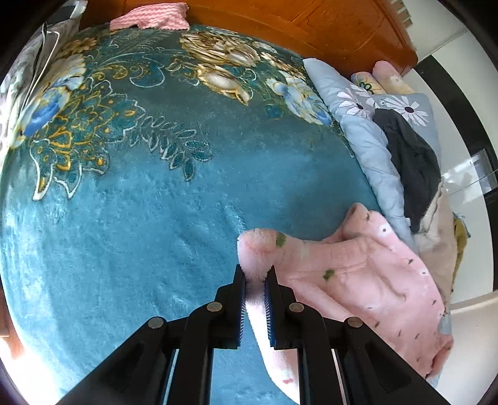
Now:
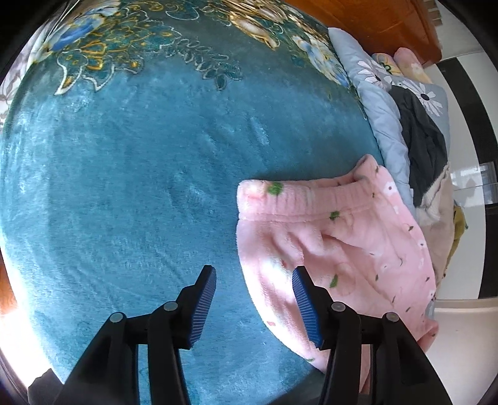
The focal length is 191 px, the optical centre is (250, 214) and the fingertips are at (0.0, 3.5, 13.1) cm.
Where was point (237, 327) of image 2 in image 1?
[234, 398]
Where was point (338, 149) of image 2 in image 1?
[324, 207]
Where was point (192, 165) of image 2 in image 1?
[171, 275]
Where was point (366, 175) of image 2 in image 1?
[357, 229]
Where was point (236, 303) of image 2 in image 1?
[232, 381]
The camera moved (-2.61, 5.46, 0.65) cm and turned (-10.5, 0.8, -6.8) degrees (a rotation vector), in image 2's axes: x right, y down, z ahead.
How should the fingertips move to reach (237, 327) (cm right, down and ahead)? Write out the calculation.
In image 1: (234, 398)
Lens distortion: too large to triangulate
Estimated depth ≈ 14.7 cm
Right of the camera ≈ -1.2 cm
Down from the camera ≈ 9.9 cm
Offset = (right, down, depth) - fingertips = (-1.2, 9.9, 14.7) - (0.0, 3.5, 13.1) = (-1.2, 6.4, 1.6) cm
Would closing now pinch that exact spot? no
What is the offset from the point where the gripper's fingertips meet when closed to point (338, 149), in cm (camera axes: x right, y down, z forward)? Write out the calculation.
In image 1: (324, 207)
Lens distortion: too large to triangulate
Estimated depth ≈ 26.5 cm
Right of the camera ≈ 13.8 cm
Down from the camera ≈ -10.3 cm
Offset = (right, down, depth) - fingertips = (13.8, -10.3, 26.5) - (0.0, 3.5, 13.1) = (13.8, -13.8, 13.4) cm
Would closing now pinch that exact spot? no
